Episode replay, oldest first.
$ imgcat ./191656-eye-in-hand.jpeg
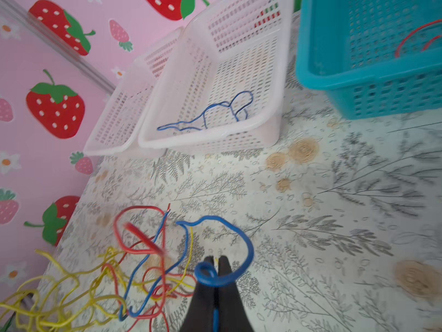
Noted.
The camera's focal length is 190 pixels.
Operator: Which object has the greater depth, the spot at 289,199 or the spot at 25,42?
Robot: the spot at 25,42
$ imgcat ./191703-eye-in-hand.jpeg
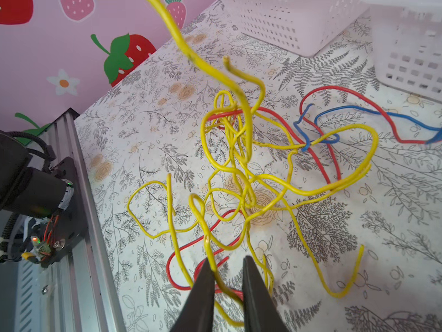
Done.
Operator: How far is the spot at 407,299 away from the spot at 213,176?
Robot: 19.8 centimeters
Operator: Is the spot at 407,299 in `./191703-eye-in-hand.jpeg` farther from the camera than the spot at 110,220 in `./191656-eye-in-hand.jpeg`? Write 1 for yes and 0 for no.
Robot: 0
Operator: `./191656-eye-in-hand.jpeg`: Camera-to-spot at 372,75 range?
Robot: 14.8 centimeters
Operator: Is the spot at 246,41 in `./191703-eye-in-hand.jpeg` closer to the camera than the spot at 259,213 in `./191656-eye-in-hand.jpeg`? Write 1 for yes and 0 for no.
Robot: 0
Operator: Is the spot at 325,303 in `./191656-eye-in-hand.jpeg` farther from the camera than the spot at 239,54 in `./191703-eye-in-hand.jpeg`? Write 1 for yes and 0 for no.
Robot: 0
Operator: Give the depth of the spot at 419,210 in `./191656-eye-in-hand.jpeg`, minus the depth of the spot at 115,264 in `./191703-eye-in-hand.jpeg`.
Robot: -5.8 centimeters
